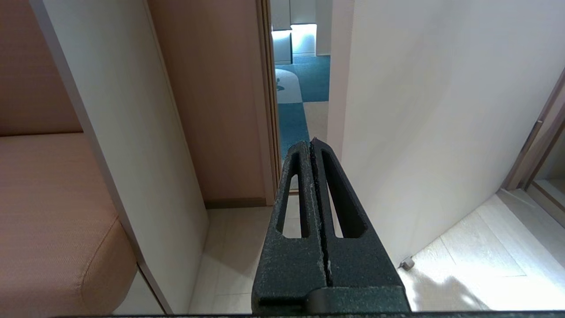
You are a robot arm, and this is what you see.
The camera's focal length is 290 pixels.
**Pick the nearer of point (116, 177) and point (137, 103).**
The nearer one is point (116, 177).

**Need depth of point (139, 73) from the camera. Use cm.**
67.1 cm.

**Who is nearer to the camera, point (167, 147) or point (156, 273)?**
Point (156, 273) is the nearer one.

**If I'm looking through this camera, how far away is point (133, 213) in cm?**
Around 60.9 cm.

